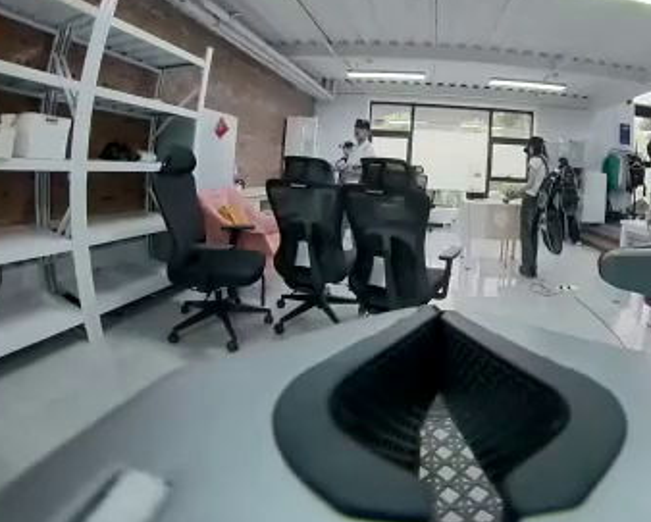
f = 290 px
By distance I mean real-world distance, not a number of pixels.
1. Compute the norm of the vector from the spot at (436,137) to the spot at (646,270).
488 cm
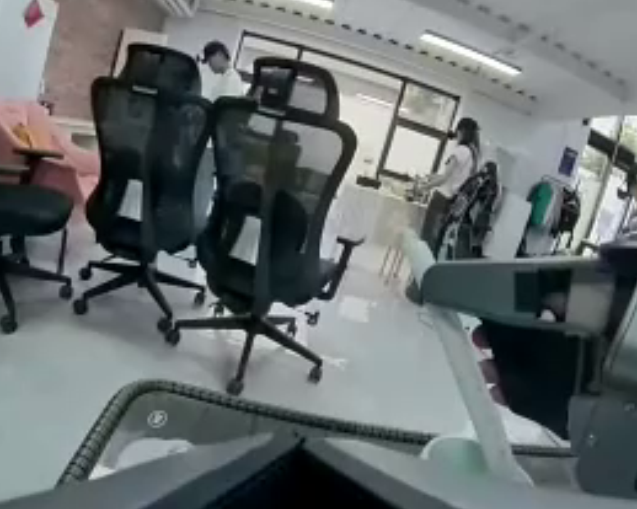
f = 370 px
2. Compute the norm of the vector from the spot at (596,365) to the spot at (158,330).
163 cm
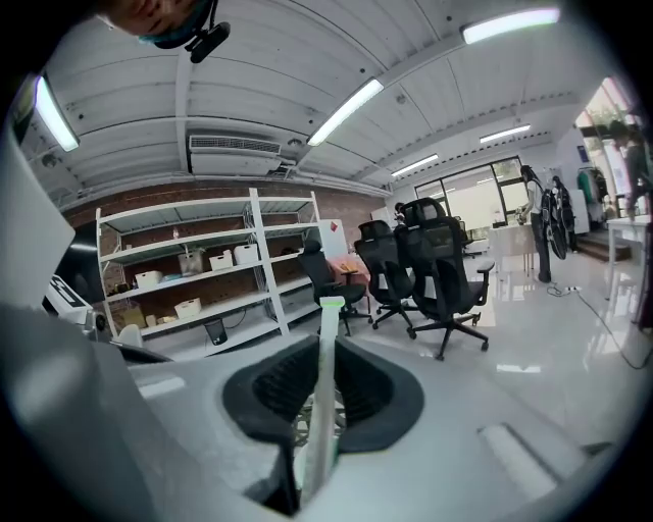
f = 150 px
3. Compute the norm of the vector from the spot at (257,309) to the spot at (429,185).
548 cm
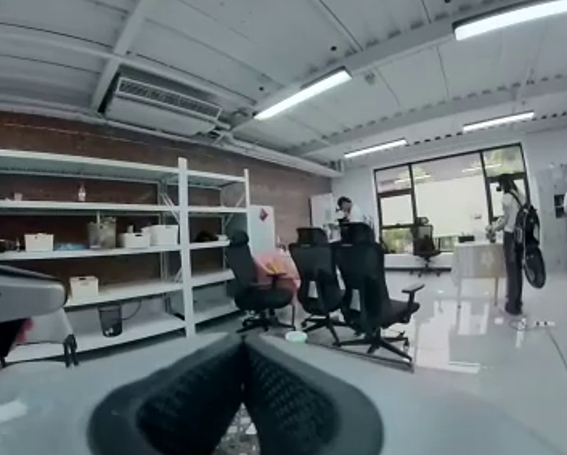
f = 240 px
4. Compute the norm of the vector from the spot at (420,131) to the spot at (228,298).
469 cm
